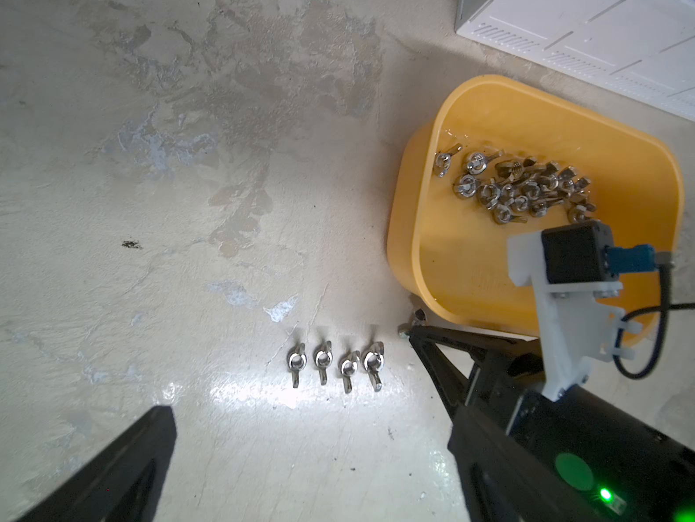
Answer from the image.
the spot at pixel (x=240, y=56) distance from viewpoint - 8.7 inches
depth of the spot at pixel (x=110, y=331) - 8.0 inches
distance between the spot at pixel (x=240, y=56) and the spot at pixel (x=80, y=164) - 5.5 inches
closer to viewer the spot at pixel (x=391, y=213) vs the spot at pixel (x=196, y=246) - the spot at pixel (x=196, y=246)
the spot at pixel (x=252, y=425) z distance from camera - 9.4 inches
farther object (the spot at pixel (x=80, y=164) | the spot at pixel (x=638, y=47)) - the spot at pixel (x=638, y=47)
